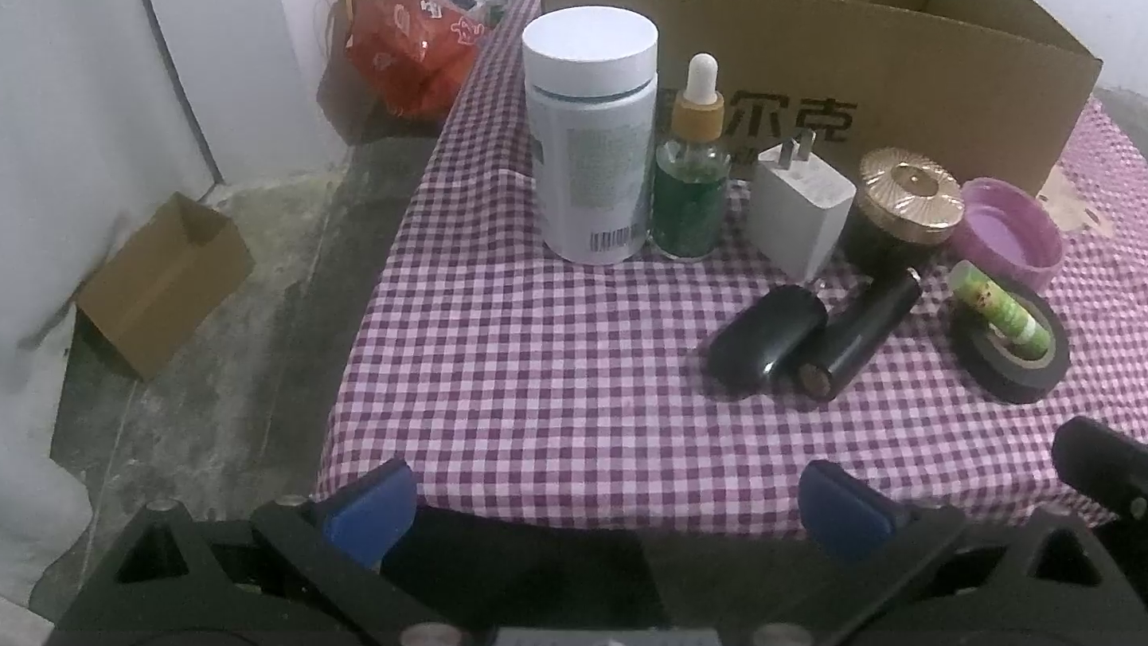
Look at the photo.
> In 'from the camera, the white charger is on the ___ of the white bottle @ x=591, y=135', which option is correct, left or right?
right
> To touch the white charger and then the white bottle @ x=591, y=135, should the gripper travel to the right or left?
left
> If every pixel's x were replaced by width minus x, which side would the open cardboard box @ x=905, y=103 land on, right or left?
left
